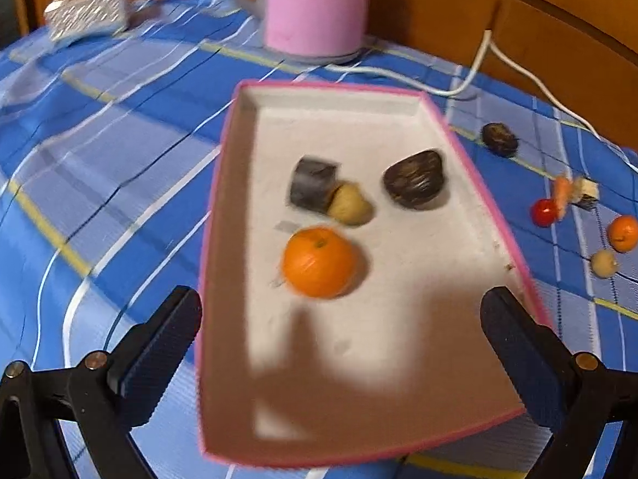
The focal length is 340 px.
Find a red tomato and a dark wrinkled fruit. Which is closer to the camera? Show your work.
Red tomato: at (544, 213), depth ≈ 26.4 cm
Dark wrinkled fruit: at (414, 181), depth ≈ 23.3 cm
Depths: 23.3 < 26.4
Answer: dark wrinkled fruit
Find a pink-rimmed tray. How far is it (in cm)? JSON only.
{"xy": [386, 369], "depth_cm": 16.2}
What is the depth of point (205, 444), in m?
0.098
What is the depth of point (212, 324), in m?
0.150
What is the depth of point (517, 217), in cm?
27.5
